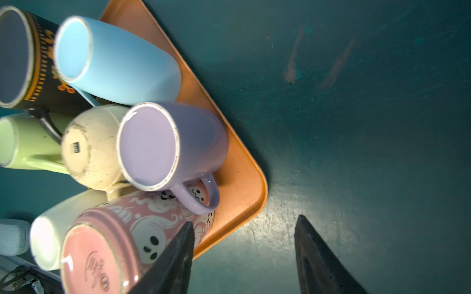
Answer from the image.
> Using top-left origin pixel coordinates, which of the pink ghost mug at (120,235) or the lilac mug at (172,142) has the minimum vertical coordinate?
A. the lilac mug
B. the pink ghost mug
A. the lilac mug
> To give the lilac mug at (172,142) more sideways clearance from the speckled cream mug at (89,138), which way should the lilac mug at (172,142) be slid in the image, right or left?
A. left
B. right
B. right
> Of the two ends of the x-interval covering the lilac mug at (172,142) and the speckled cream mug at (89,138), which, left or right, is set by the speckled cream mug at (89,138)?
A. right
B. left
B. left
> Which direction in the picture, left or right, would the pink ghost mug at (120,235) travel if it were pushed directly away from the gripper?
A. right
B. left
B. left
